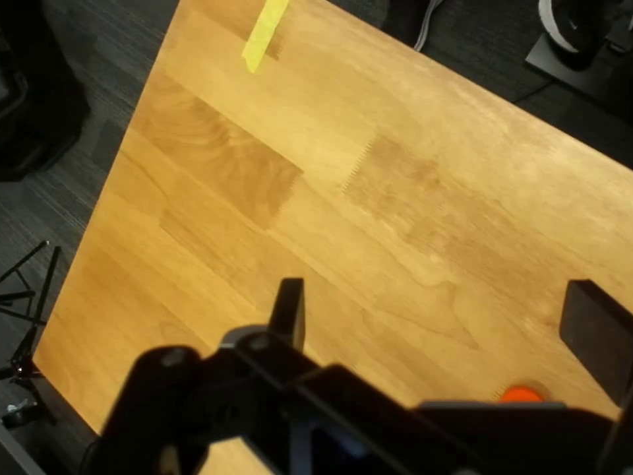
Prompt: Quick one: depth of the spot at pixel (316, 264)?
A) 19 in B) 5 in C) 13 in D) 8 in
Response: A

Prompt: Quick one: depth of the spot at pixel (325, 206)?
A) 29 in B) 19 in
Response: B

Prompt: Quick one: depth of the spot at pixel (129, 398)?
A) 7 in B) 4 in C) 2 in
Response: B

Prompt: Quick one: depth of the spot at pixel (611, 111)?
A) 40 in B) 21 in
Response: A

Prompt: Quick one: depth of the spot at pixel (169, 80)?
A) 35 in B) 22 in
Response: B

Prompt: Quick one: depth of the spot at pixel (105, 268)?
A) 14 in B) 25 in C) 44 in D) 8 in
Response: B

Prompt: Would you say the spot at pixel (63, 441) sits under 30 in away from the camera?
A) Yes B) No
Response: B

